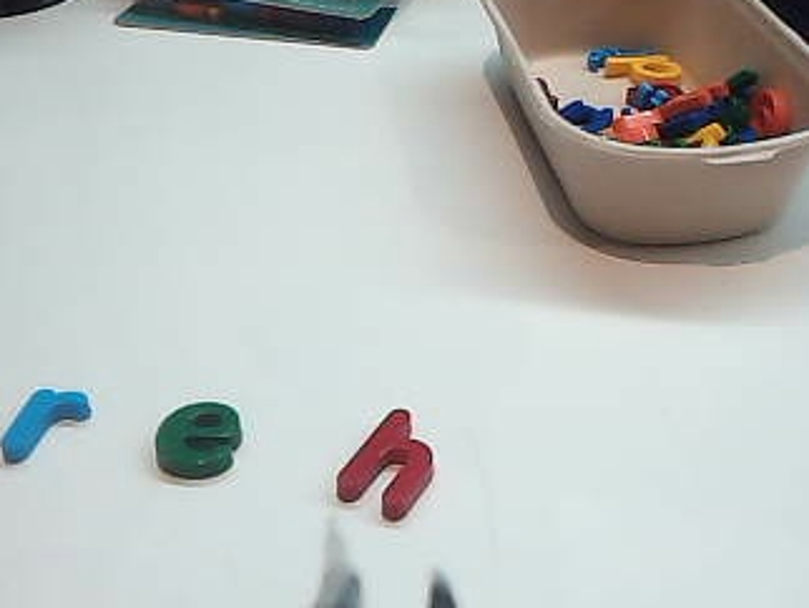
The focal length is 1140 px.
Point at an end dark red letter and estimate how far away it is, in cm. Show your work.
Position in the image: (388, 463)
Endpoints: (361, 444), (421, 494)
Span in pixels = sqrt((421 - 361)^2 + (494 - 444)^2) = 78 px
Actual span: about 2.2 cm
Distance = focal length * actual span / span in pixels = 1140 * 2.2 / 78 = 32.2 cm
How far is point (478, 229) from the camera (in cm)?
40.8
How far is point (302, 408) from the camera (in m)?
0.328
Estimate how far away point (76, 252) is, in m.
0.392
